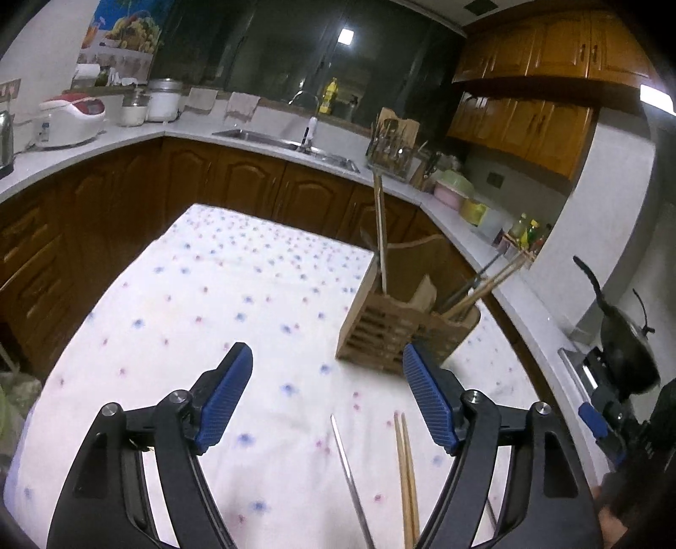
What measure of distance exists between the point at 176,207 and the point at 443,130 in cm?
191.2

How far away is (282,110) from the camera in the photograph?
1.435 m

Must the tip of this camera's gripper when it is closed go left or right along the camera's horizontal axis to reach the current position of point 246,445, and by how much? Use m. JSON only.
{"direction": "left", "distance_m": 0.074}

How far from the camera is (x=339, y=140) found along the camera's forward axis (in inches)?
60.70

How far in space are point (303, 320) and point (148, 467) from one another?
0.278 meters

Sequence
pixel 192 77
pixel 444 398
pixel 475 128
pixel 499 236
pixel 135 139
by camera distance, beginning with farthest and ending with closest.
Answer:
pixel 192 77 > pixel 475 128 > pixel 499 236 > pixel 135 139 > pixel 444 398

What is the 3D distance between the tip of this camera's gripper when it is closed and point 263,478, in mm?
162

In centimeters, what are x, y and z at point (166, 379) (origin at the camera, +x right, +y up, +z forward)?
(-16.4, -10.5, 21.9)

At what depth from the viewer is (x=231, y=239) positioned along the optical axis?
472 millimetres

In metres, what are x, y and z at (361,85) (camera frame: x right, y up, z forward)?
(0.252, 1.353, 1.465)

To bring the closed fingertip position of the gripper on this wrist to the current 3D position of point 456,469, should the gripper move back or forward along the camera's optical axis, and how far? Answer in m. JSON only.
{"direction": "back", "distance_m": 0.085}

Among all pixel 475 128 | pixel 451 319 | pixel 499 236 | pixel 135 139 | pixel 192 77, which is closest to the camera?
pixel 451 319

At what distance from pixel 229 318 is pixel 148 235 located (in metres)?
1.342

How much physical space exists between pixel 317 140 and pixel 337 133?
139 mm

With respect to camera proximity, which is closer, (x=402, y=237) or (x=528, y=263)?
(x=528, y=263)

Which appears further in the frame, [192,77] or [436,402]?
[192,77]

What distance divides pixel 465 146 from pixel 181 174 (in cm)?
201.5

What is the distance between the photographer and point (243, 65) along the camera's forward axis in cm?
134.7

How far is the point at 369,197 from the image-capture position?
1249 millimetres

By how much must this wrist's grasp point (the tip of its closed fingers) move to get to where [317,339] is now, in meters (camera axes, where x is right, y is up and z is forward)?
(-0.010, -0.049, 0.216)

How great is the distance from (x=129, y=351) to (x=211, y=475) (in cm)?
15.9

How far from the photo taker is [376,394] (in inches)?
11.79

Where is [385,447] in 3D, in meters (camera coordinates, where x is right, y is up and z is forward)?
(0.066, -0.188, 0.239)

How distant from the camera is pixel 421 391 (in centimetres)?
9.1

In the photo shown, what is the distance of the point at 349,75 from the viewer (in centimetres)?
142.4

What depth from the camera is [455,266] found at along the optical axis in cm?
30.7
